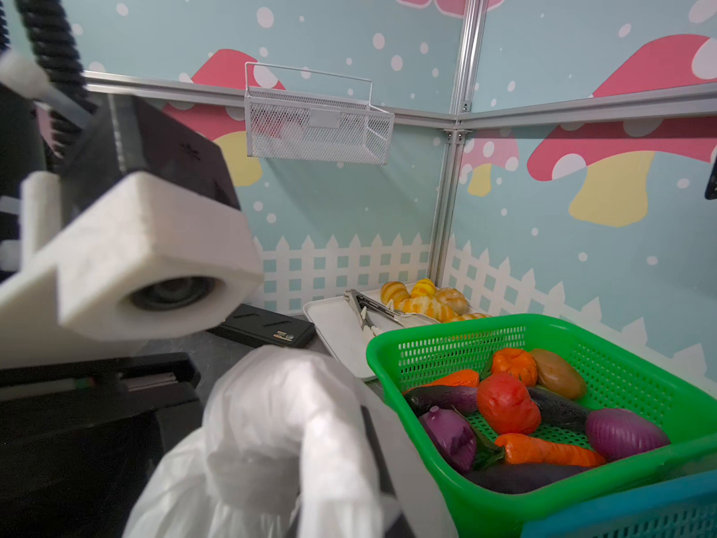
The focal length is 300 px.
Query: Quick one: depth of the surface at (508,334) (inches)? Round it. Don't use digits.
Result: Twenty-one inches
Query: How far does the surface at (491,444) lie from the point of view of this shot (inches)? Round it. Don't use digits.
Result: Fourteen inches
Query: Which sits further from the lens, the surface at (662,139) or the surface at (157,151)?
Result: The surface at (662,139)
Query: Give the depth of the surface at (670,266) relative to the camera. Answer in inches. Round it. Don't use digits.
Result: Sixteen inches
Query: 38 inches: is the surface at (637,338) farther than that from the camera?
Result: No
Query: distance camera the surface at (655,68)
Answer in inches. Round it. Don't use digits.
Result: Sixteen inches
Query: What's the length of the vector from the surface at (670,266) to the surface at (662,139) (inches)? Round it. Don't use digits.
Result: Six inches
